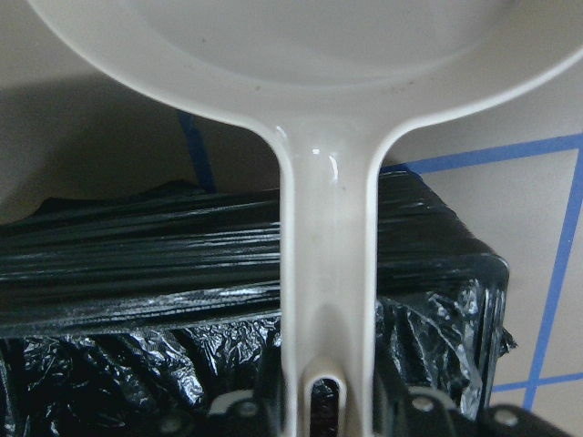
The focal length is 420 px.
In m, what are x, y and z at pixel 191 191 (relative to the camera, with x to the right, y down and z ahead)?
(-0.062, -0.017, 0.259)

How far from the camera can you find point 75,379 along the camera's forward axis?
0.309m

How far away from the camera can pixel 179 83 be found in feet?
0.486

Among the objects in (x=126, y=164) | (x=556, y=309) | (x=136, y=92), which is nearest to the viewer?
(x=136, y=92)

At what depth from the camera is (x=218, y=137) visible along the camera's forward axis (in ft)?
0.815

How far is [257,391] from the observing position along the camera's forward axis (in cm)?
12.4

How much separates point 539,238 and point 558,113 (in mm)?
91

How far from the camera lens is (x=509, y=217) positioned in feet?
0.937

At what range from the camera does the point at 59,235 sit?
0.779 feet

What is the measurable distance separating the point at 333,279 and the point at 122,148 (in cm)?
17.3

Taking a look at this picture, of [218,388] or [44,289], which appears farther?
[218,388]

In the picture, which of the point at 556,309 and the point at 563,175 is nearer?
the point at 563,175

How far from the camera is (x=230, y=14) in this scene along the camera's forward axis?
0.173 m

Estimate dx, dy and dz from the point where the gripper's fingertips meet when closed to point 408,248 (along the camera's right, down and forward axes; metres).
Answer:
(0.038, -0.045, 0.021)

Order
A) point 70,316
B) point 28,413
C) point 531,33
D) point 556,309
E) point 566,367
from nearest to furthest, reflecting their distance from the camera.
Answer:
point 531,33 → point 70,316 → point 28,413 → point 556,309 → point 566,367

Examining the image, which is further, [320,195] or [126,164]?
[126,164]

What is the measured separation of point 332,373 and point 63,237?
0.178 meters

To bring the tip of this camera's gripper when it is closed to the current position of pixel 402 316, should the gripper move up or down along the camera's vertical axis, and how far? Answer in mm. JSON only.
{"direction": "up", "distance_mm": 19}

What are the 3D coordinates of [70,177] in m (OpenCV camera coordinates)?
(-0.136, -0.026, 0.258)

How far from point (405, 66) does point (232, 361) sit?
9.75 inches

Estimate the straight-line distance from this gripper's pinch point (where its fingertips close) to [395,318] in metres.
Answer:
0.036

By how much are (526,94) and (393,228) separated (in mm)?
124

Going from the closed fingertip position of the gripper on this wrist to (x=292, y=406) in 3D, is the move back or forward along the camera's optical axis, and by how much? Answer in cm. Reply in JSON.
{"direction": "back", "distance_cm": 2.7}

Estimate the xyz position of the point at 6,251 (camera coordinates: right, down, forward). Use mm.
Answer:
(-156, 17, 230)

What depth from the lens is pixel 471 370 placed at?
180mm

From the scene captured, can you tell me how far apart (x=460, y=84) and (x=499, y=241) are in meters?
0.180

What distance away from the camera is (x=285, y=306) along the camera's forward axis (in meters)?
0.133
